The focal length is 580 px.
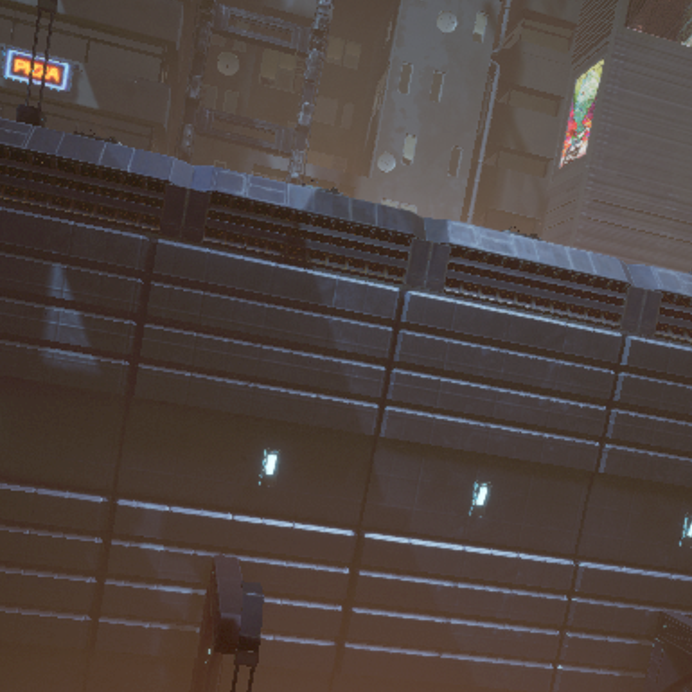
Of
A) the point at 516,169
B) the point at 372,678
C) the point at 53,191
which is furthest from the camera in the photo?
the point at 516,169

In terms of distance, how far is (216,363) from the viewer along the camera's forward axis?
13.1 meters

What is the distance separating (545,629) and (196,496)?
9.82 meters

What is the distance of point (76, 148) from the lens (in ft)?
43.6

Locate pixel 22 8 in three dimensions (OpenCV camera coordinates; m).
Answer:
(-11.94, -12.15, 21.64)

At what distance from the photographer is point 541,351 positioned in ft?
50.1

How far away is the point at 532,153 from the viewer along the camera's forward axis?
103 ft

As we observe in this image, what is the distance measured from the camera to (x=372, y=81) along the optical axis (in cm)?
3144

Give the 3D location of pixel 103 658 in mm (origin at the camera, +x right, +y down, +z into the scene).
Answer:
(-5767, 7424, 12159)

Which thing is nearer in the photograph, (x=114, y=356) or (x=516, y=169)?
(x=114, y=356)

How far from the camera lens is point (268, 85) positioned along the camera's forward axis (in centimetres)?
2837

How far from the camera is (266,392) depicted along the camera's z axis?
13341 millimetres

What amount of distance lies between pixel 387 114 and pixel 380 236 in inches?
598

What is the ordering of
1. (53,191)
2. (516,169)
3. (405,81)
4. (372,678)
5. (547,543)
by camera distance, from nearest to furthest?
(53,191)
(372,678)
(547,543)
(405,81)
(516,169)

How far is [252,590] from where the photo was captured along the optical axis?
907 centimetres

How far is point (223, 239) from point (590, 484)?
11.3 metres

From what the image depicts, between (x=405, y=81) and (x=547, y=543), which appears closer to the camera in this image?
(x=547, y=543)

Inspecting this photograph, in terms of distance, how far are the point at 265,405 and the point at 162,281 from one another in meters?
3.68

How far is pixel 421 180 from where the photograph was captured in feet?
92.9

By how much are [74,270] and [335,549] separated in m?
8.83

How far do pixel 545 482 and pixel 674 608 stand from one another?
536 centimetres

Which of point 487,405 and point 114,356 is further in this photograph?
point 487,405

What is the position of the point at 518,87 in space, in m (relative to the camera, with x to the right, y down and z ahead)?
(8.12, -12.32, 31.66)
